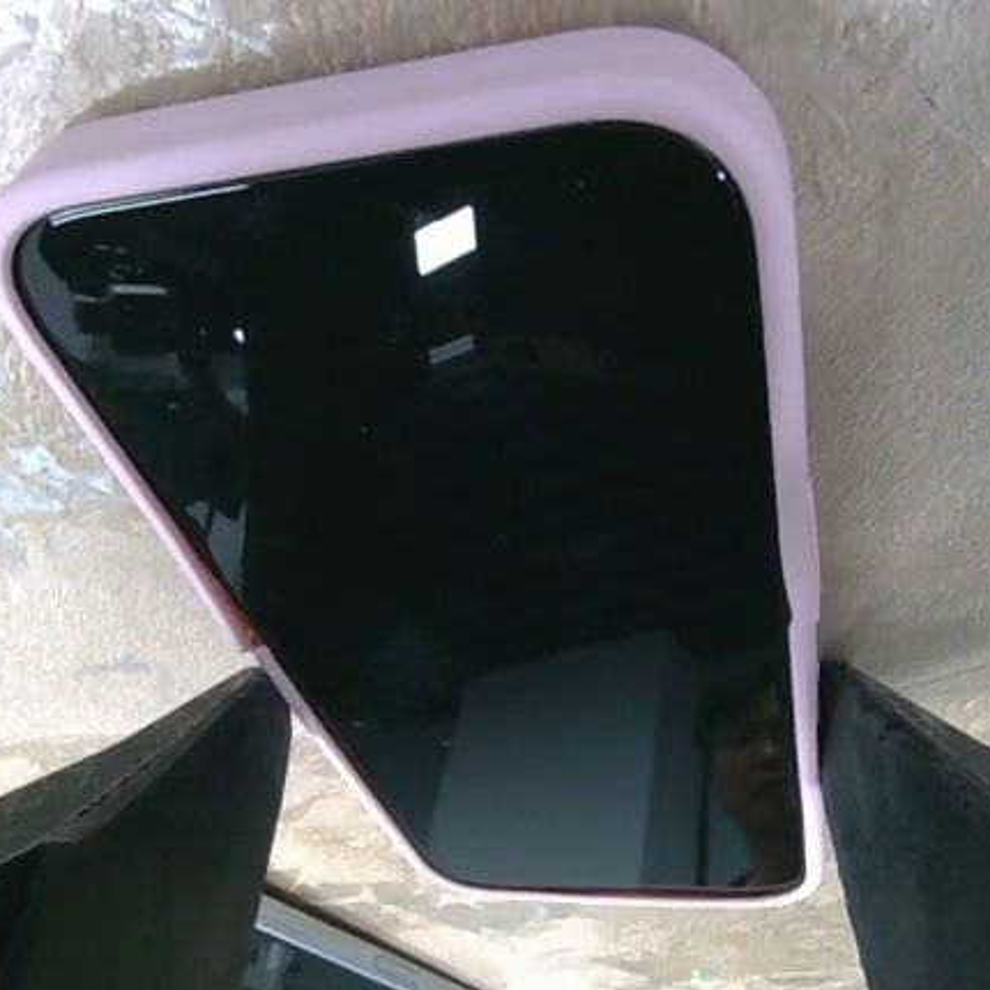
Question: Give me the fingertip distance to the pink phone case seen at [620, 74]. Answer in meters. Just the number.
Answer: 0.096

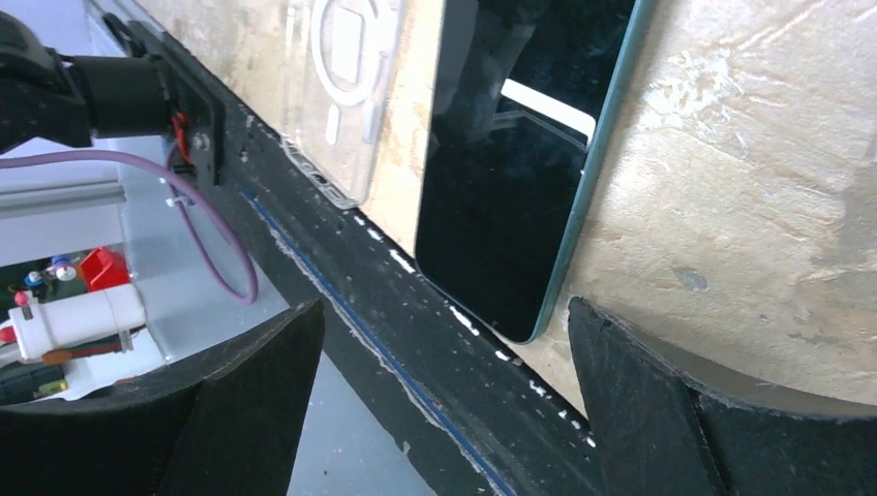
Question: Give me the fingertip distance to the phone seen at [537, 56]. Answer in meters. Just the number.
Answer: 0.092

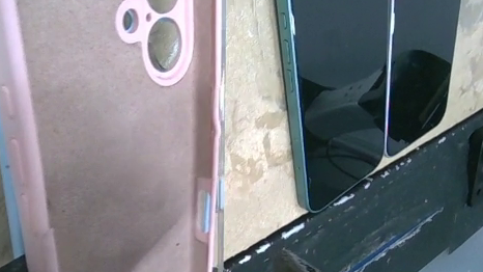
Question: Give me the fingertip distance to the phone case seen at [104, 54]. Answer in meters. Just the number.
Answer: 0.067

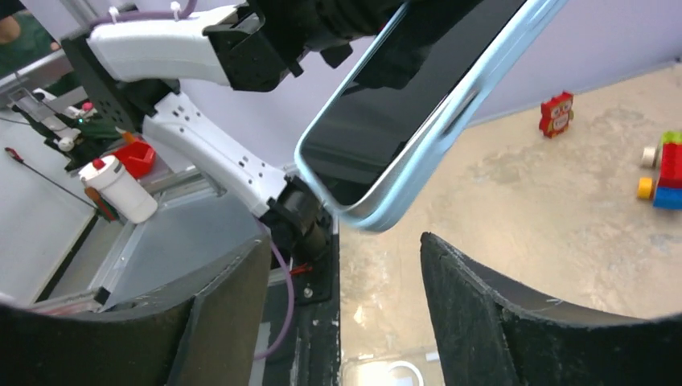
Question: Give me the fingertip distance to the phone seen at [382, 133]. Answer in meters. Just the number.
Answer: 0.056

